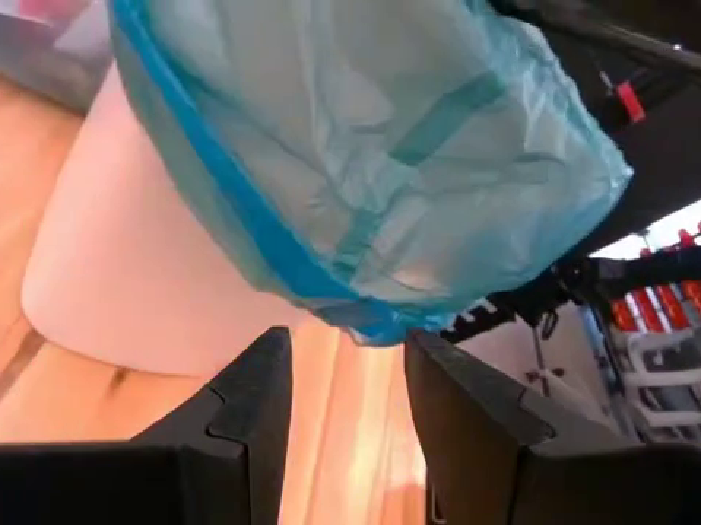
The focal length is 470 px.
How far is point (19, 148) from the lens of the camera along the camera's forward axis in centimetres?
32.3

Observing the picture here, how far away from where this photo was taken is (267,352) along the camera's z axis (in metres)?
0.088

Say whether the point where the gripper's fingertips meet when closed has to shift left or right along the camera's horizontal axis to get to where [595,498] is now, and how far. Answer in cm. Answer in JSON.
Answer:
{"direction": "right", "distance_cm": 2.4}

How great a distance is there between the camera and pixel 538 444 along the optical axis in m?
0.060

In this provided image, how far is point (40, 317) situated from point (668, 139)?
70.8 cm

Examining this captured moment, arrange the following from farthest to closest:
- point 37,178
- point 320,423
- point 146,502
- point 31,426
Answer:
point 320,423 → point 37,178 → point 31,426 → point 146,502

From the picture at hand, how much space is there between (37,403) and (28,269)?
0.081 metres

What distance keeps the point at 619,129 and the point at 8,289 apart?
0.691 meters

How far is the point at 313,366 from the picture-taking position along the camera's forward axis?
17.19 inches

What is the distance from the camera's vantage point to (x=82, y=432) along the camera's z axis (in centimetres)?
26.7

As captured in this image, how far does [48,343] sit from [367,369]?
30.4cm

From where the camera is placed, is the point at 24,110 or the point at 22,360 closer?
the point at 22,360

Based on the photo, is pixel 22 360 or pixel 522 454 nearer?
pixel 522 454

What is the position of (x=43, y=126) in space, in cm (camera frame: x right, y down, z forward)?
(-23.8, -10.6, 34.5)

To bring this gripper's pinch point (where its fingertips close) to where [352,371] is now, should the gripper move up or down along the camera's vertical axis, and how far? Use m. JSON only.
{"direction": "down", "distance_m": 0.089}

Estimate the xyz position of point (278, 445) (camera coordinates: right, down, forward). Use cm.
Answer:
(-1.3, 3.3, 8.3)

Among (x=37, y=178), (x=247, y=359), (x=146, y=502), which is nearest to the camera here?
(x=146, y=502)

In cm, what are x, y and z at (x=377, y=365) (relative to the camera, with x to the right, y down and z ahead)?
(2.8, 11.0, 50.9)

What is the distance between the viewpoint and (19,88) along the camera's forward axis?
346mm

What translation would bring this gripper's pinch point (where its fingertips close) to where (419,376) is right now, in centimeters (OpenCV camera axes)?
(1.3, 0.2, -1.6)

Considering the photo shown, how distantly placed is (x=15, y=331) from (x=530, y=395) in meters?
0.298

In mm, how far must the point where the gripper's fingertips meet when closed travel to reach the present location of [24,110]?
367

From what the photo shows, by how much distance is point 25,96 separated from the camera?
1.137 feet

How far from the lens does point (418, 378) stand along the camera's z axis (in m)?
0.095

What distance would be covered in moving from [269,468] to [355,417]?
0.388m

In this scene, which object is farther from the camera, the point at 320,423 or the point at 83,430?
the point at 320,423

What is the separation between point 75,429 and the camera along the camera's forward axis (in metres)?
0.265
